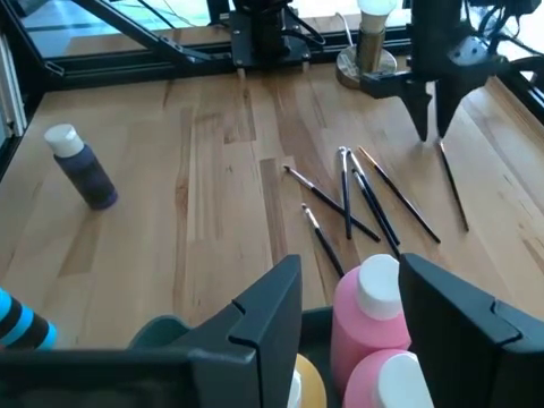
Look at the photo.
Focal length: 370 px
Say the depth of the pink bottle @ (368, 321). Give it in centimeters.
18.6 centimeters

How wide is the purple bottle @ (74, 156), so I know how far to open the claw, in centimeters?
3.4 centimeters

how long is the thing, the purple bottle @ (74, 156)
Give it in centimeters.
10.2 centimeters

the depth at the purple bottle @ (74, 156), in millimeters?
364 millimeters

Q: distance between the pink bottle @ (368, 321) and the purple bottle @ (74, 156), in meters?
0.342 meters

